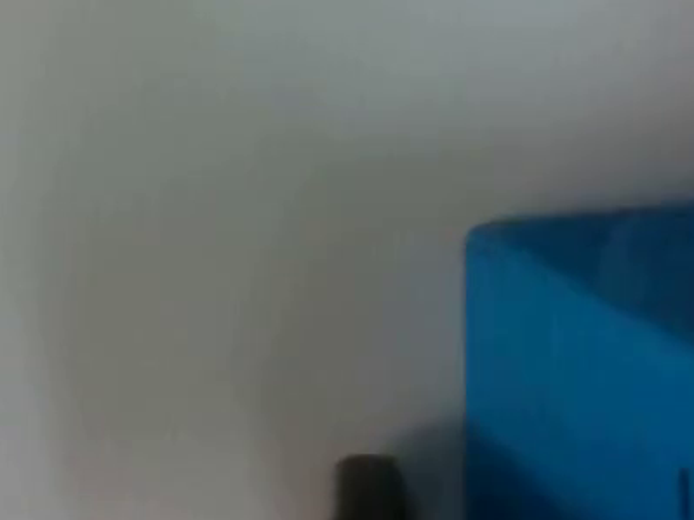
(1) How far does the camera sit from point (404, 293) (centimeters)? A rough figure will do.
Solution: Around 12 centimeters.
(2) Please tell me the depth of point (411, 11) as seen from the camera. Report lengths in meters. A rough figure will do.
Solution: Around 0.12 meters.
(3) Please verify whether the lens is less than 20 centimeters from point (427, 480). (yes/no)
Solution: Yes.
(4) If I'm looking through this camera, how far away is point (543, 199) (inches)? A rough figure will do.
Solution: Around 5 inches.
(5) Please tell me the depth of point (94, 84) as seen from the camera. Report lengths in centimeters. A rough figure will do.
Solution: Around 11 centimeters.
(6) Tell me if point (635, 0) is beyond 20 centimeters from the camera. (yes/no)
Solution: No.
